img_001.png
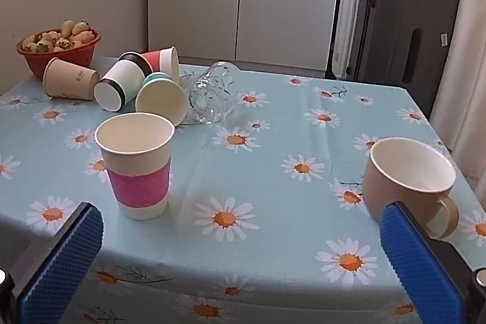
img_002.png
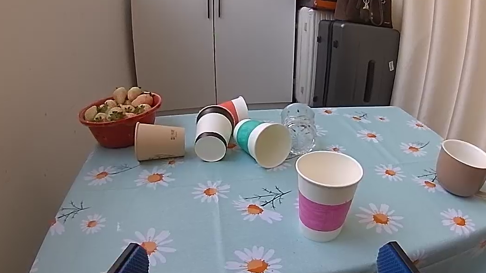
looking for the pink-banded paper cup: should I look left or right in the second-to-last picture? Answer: left
